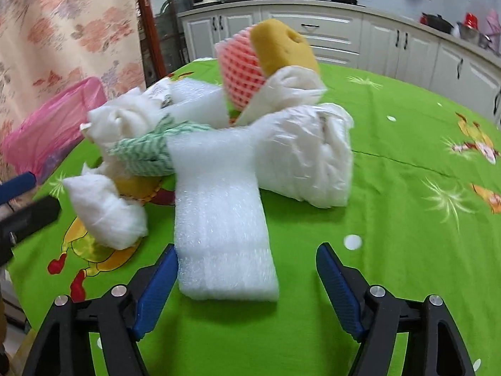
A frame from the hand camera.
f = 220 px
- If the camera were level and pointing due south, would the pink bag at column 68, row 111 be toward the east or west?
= east
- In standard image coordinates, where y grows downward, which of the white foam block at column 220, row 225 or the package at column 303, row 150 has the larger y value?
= the white foam block
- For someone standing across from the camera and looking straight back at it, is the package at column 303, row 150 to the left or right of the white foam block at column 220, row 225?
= left
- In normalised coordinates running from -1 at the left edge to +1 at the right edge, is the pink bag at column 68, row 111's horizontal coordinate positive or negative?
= negative
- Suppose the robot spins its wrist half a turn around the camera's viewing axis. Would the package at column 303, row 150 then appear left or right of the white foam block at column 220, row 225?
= left
